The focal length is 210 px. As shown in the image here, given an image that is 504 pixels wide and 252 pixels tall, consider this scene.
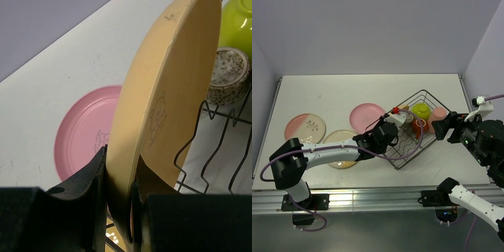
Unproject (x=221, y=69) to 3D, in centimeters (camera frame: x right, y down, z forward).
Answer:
(12.1, -7.1, 25.6)

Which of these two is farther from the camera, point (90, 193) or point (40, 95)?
point (40, 95)

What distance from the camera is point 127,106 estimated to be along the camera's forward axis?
8.9cm

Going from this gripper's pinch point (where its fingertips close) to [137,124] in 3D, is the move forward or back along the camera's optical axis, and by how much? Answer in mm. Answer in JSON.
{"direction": "back", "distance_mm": 65}

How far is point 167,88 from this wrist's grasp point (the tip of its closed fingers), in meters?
0.073

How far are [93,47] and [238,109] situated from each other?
1.118 ft

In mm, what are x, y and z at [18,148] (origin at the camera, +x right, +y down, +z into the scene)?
(-242, 52, 464)

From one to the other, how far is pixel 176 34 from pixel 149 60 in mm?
16

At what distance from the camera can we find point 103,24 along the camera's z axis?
0.491 m

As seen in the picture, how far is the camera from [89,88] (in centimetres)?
43.5

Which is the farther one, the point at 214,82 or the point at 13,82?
the point at 13,82

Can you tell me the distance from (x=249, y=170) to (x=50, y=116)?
0.387 metres

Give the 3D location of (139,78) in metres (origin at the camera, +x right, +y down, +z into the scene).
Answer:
(0.006, -0.020, 0.088)

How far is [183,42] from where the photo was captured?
159 millimetres

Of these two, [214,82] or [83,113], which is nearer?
[214,82]

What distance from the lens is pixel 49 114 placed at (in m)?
0.459

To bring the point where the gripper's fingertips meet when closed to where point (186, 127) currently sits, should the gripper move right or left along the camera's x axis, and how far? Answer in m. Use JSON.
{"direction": "right", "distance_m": 0.073}

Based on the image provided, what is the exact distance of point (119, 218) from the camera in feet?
0.325

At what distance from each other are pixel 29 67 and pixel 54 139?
25.7 cm

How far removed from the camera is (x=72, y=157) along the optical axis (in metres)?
0.387

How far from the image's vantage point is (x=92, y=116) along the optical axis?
1.312ft

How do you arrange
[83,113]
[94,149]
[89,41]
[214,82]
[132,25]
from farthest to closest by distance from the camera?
[89,41]
[132,25]
[83,113]
[94,149]
[214,82]

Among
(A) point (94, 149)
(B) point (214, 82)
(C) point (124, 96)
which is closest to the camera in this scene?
(C) point (124, 96)

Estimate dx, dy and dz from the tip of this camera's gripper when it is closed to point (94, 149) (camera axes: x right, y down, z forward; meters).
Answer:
(-0.053, 0.023, 0.223)

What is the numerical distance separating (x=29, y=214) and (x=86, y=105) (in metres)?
0.381

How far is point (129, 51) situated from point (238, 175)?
305 millimetres

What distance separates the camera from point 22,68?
573mm
